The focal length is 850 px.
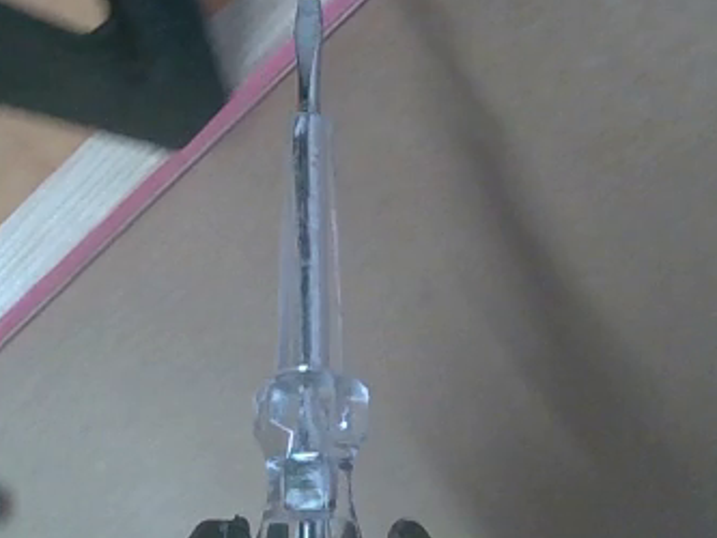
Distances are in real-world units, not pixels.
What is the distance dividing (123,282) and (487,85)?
7.4 cm

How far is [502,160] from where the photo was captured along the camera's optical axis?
0.140 m

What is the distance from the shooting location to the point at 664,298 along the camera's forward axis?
0.432 ft

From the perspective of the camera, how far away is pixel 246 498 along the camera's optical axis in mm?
144

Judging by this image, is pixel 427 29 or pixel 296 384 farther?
pixel 427 29

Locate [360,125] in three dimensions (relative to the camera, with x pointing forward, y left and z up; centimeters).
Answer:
(14.7, 0.0, 2.5)

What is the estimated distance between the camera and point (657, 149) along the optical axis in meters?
0.134

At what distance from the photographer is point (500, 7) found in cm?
14.3

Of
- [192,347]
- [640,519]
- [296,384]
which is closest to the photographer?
[296,384]

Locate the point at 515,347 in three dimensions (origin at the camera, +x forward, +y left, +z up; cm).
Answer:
(13.6, -2.5, -1.2)

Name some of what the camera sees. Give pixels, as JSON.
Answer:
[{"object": "clear-handled screwdriver", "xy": [308, 276]}]

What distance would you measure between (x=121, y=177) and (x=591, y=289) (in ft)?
0.269

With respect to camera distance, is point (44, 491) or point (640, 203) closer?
point (640, 203)

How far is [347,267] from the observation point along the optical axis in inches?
5.66

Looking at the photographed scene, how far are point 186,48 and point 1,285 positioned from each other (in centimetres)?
5.9

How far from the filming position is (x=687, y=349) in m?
0.130

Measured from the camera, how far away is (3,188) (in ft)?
0.577
